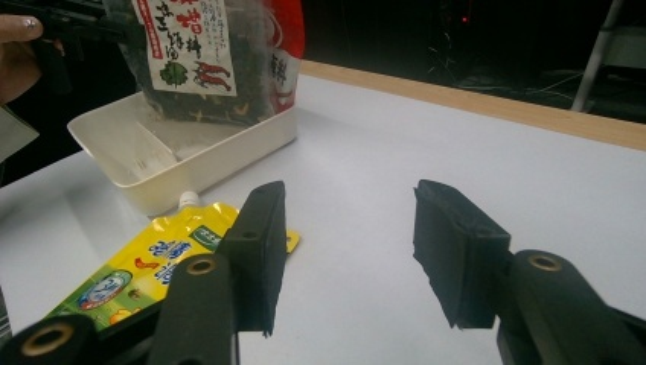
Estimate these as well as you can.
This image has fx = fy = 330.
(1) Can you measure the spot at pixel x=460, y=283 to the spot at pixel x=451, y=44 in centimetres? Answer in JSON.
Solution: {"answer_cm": 210}
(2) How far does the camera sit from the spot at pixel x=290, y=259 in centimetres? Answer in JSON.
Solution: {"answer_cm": 29}
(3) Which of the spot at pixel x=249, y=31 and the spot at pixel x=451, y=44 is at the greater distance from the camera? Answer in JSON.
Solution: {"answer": "spot at pixel x=451, y=44"}
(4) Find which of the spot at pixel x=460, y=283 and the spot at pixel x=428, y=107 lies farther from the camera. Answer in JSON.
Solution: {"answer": "spot at pixel x=428, y=107"}
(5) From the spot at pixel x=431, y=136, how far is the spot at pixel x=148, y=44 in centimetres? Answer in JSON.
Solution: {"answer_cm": 34}
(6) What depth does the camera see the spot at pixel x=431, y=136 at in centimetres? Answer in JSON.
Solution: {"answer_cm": 40}
